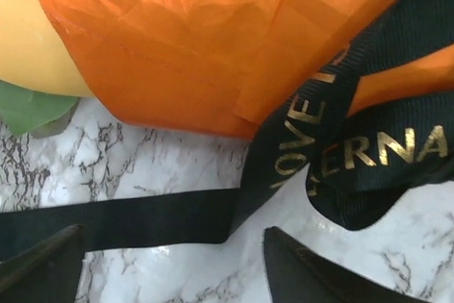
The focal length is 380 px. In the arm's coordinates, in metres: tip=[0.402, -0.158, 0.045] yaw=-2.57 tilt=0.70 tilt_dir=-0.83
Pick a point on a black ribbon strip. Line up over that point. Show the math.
Black ribbon strip: pixel (446, 9)
Going straight down, the gripper lands at: (183, 216)
Error right in the picture ≈ 0.076 m
Error up in the picture ≈ 0.072 m
Picture right, in the arm's axes = (cos(yaw), sin(yaw)) = (cos(-2.57), sin(-2.57)) = (-0.841, -0.541)
Picture up, in the arm's axes = (-sin(yaw), cos(yaw)) = (0.541, -0.841)
Move = error right × picture right + error up × picture up = 0.076 × (-0.841, -0.541) + 0.072 × (0.541, -0.841) = (-0.025, -0.102) m
New position = tip + move = (0.402, -0.158) + (-0.025, -0.102) = (0.377, -0.260) m
Distance to move = √((-0.025)² + (-0.102)²) = 0.105 m
Already lined up (within 0.02 m)? 0.105 ≥ 0.02, so no
